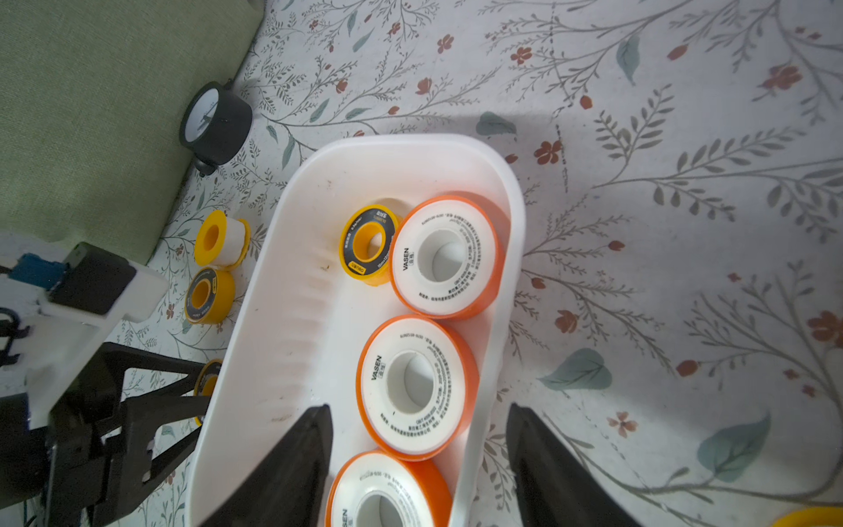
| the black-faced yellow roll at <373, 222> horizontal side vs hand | Left |
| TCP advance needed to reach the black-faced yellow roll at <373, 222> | 145 millimeters |
